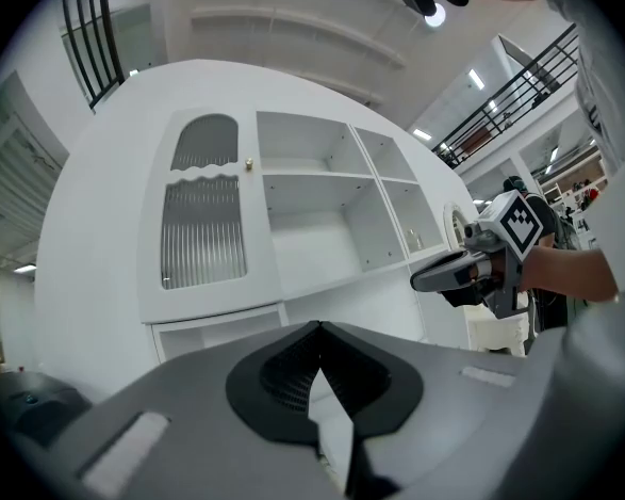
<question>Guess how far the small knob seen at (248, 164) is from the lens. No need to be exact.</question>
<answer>Approximately 35 centimeters.</answer>
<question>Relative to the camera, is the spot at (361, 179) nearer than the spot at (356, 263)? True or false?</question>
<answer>True.</answer>
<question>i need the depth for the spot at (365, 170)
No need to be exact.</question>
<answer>Approximately 55 centimeters.</answer>
